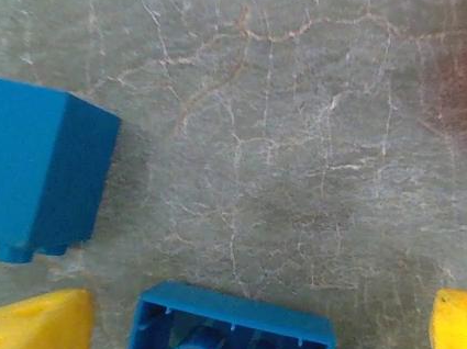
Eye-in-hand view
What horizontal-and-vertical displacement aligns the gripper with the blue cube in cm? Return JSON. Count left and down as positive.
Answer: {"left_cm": 5.9, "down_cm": -2.5}
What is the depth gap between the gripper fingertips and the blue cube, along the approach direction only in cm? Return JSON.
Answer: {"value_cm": 2.1}
